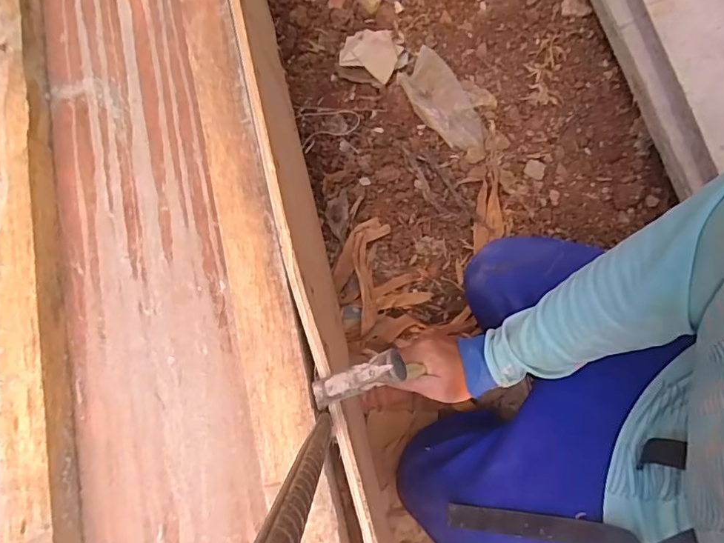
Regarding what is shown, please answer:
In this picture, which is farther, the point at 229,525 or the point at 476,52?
the point at 476,52

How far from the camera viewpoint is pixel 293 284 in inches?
18.86

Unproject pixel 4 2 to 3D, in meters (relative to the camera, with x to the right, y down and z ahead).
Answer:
(-0.423, -0.320, 0.594)

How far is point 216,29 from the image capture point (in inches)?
21.90

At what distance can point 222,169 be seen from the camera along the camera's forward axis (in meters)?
0.513

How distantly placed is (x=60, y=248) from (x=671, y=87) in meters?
0.804

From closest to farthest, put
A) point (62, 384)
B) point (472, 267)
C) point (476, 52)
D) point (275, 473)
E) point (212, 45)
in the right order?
point (275, 473) < point (62, 384) < point (212, 45) < point (472, 267) < point (476, 52)

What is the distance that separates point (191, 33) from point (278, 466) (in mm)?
469

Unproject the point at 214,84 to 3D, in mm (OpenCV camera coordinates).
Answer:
(-160, -204, 539)

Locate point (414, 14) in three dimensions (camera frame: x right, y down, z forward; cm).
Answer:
(10.0, -48.1, 91.6)

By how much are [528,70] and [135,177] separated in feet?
2.196

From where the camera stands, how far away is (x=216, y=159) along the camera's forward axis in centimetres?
51.6

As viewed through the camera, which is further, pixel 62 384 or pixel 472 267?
pixel 472 267

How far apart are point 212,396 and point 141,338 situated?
0.097 meters

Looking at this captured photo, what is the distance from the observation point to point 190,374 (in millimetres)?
496

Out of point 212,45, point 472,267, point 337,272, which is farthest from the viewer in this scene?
point 337,272

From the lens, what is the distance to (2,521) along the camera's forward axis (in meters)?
0.443

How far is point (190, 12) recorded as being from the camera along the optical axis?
565 mm

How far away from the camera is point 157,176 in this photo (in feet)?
1.827

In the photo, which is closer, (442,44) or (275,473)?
(275,473)

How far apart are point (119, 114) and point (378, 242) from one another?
41.3 centimetres

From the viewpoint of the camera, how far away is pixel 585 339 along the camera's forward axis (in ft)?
1.465

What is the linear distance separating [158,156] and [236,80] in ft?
0.411
